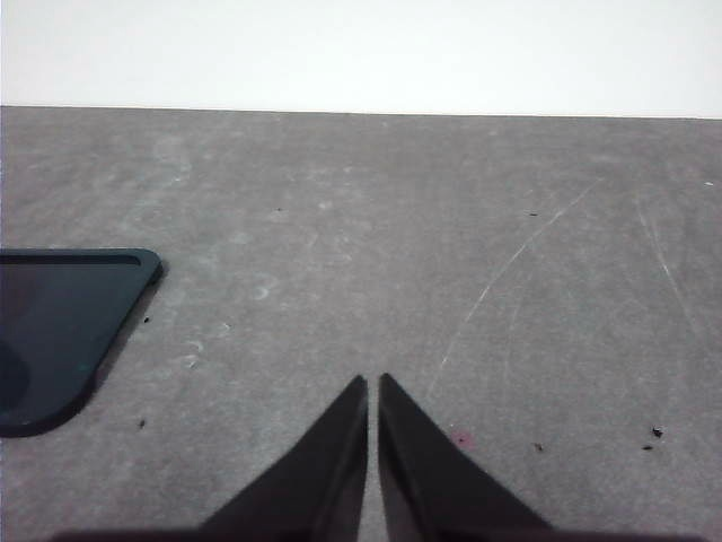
**Question:** From the camera's viewpoint, is pixel (609, 120) closer in than pixel (425, 514)? Reply YES or NO.
**Answer:** NO

**Question:** Range to pixel (147, 356)?
**Answer:** 297 millimeters or so.

**Question:** Distance of pixel (218, 119) from the lens?
**Answer:** Approximately 659 millimeters.

**Question:** For this image, determine the depth of pixel (63, 131).
**Answer:** I'd say 611 millimeters.

**Question:** Which lies at a shorter distance from the camera: pixel (552, 363) or pixel (293, 45)?
**Answer:** Pixel (552, 363) sits closer.

**Question:** How far does pixel (552, 363) sit from pixel (218, 119)?
**Answer:** My estimate is 533 millimeters.

